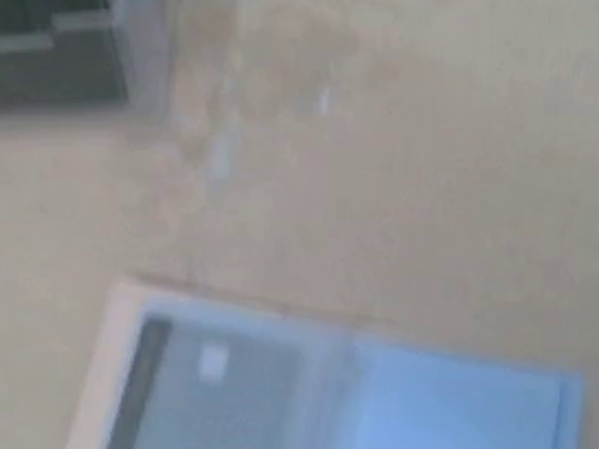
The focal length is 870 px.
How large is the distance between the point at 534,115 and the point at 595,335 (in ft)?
0.243

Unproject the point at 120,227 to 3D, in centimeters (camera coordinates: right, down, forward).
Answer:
(-6.4, 0.1, 30.3)

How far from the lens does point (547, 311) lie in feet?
0.874

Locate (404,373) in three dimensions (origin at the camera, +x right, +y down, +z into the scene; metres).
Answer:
(0.031, 0.045, 0.265)

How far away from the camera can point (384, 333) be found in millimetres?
273

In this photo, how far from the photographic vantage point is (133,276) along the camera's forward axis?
0.970ft

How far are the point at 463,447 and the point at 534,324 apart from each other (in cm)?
4.3

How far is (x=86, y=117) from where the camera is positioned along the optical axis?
12.61 inches

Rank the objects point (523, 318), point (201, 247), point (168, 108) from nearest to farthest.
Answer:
1. point (523, 318)
2. point (201, 247)
3. point (168, 108)

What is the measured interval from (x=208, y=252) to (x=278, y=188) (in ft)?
0.106

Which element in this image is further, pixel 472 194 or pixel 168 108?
pixel 168 108

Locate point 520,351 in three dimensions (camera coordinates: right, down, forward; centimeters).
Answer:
(6.5, 3.7, 26.3)

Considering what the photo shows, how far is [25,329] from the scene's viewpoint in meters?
0.296

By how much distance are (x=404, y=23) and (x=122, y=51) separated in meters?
0.100

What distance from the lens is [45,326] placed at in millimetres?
295

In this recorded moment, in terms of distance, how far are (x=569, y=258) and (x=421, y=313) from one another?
47mm

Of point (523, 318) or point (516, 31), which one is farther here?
point (516, 31)

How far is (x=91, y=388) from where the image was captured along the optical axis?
28.1 centimetres

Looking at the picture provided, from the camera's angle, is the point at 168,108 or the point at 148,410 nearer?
the point at 148,410

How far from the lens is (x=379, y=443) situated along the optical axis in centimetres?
25.7

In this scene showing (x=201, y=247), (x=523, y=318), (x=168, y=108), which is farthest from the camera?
(x=168, y=108)

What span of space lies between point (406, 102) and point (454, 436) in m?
0.112

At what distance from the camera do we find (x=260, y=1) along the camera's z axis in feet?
1.070
